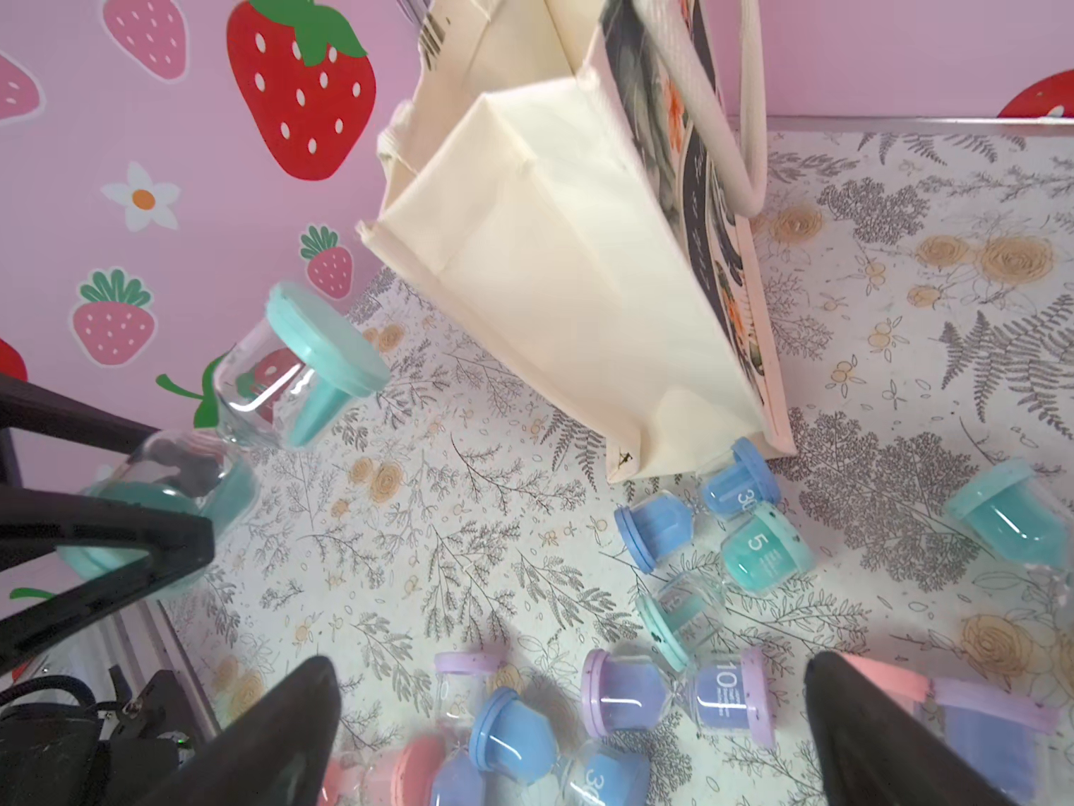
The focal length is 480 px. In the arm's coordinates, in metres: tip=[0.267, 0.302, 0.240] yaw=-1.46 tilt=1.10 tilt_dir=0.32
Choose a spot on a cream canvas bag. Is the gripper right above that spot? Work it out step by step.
Cream canvas bag: at (574, 192)
Where the gripper would land: (721, 734)
Error right in the image ≈ -0.002 m
Error up in the image ≈ 0.165 m
Image right, in the arm's axes = (cos(yaw), sin(yaw)) = (cos(-1.46), sin(-1.46)) = (0.111, -0.994)
Image up, in the arm's axes = (-sin(yaw), cos(yaw)) = (0.994, 0.111)
Move = error right · image right + error up · image up = -0.002 · (0.111, -0.994) + 0.165 · (0.994, 0.111) = (0.164, 0.020) m
New position = tip + move = (0.267, 0.302) + (0.164, 0.020) = (0.431, 0.322) m
Length of the move = √(0.164² + 0.020²) = 0.165 m
Lined up (within 0.02 m)? 0.165 ≥ 0.02, so no
